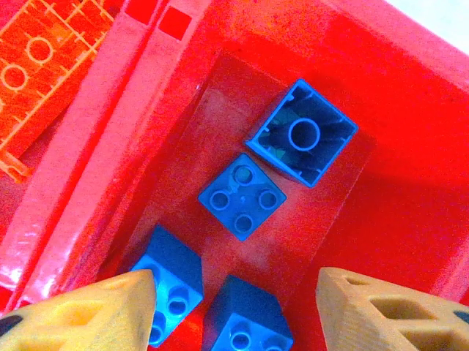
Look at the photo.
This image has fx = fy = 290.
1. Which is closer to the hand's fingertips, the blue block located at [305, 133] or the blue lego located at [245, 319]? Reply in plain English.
The blue lego is the closer one.
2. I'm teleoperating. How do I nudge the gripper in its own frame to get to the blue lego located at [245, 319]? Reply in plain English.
Measured from the fingertips in the gripper frame, the blue lego located at [245, 319] lies 0.5 cm right, 4.0 cm down and 1.7 cm forward.
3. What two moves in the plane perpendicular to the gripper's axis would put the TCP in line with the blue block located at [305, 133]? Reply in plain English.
Move the gripper 3.0 cm right and 3.5 cm up.
